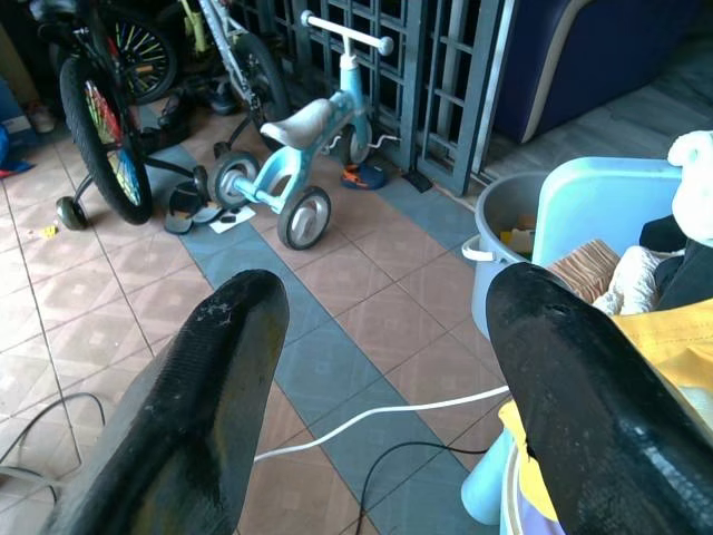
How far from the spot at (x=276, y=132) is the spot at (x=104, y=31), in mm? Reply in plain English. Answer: I'd say 553 millimeters.
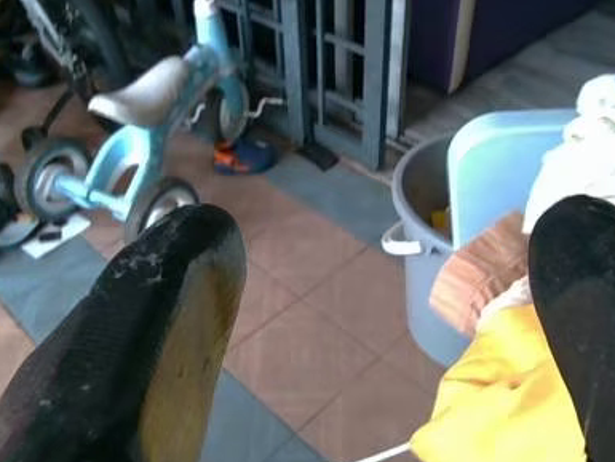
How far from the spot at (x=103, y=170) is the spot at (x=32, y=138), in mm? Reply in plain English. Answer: I'd say 208 millimeters.
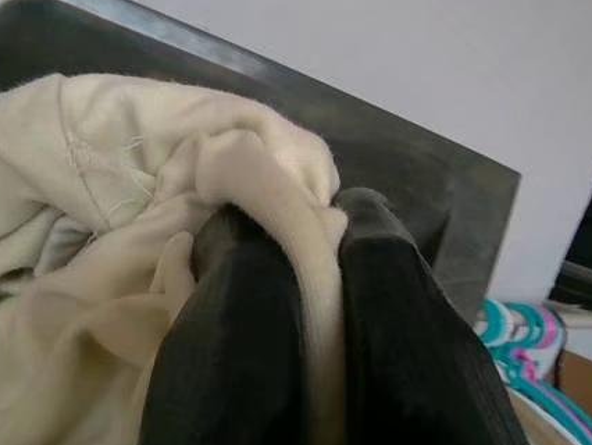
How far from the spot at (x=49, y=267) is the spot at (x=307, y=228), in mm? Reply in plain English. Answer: I'd say 63 millimeters.
